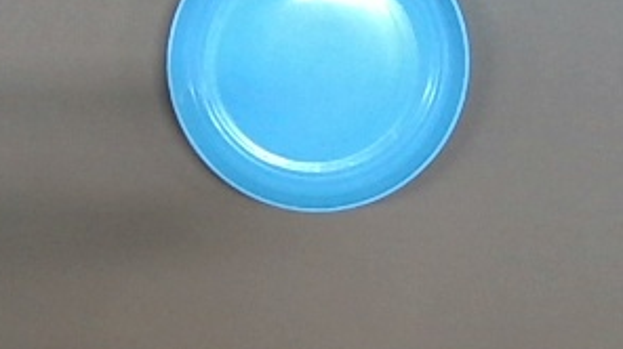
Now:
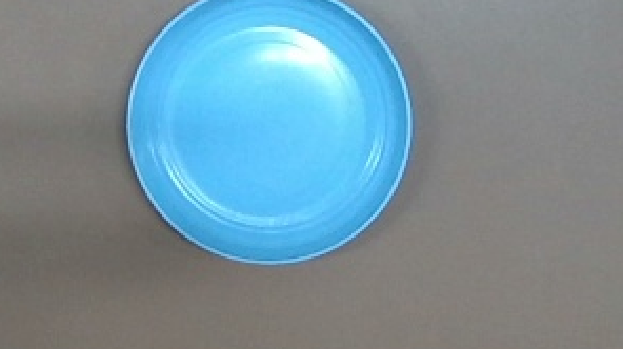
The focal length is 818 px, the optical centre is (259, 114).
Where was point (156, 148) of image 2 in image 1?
[197, 89]
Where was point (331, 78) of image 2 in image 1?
[382, 16]
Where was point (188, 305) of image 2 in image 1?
[230, 255]
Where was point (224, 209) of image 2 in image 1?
[268, 154]
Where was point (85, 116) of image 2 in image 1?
[121, 57]
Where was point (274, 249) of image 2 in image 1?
[322, 195]
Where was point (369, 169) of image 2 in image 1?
[423, 111]
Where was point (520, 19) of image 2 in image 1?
out of view
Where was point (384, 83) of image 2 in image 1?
[439, 19]
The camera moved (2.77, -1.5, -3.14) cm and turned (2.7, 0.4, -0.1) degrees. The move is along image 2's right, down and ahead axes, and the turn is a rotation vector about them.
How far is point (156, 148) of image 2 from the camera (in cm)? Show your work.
Match in image 1: (197, 89)
Lens distortion: small
Without the rotation = (197, 89) rotated by (-2.7, -0.4, 0.1) degrees = (191, 127)
Shift in x = 191 - 156 = 35 px
Pixels from centre = 191 - 259 = -68 px
Depth = (focal length · move right - pixels from centre · move ahead) / shift = (818 · 2.77 - (-68) · (-3.14)) / 35 = (2265.86 - 213.52) / 35 = 2052.34 / 35 = 58.6 cm
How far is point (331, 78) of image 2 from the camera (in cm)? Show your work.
Match in image 1: (382, 16)
Lens distortion: small
Without the rotation = (382, 16) rotated by (-2.7, -0.4, 0.1) degrees = (376, 55)
Shift in x = 376 - 331 = 45 px
Pixels from centre = 376 - 259 = 117 px
Depth = (focal length · move right - pixels from centre · move ahead) / shift = (818 · 2.77 - 117 · (-3.14)) / 45 = (2265.86 - (-367.38)) / 45 = 2633.24 / 45 = 58.5 cm
